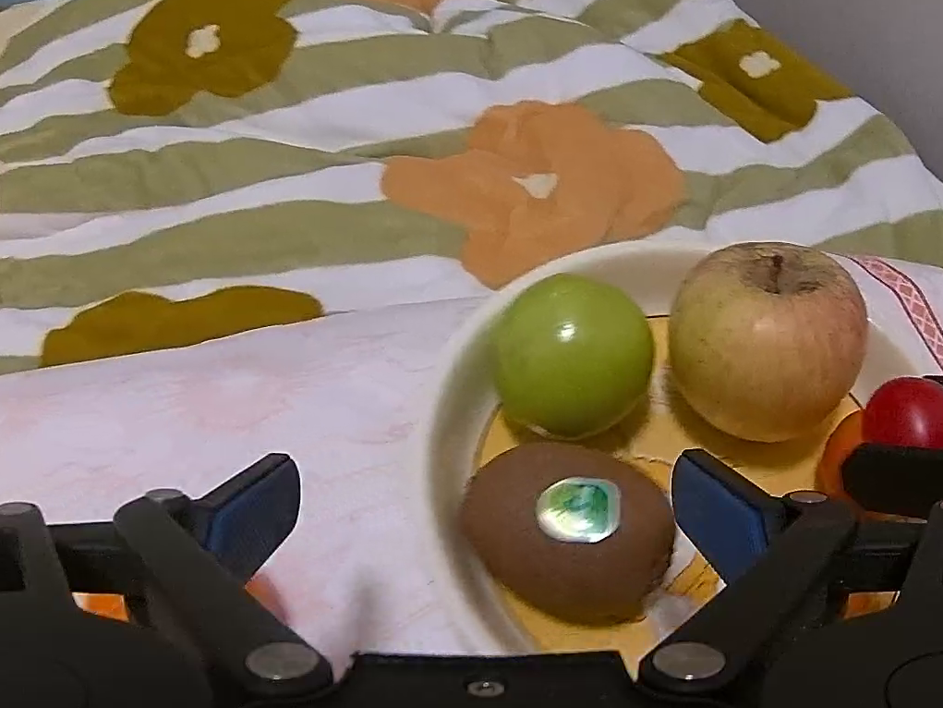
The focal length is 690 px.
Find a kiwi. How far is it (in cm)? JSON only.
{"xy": [569, 530], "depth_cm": 18.1}
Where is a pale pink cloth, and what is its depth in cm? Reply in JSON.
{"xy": [175, 405], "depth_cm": 25.5}
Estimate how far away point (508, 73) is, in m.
0.735
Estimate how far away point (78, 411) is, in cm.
25.0
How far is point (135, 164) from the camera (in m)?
0.643
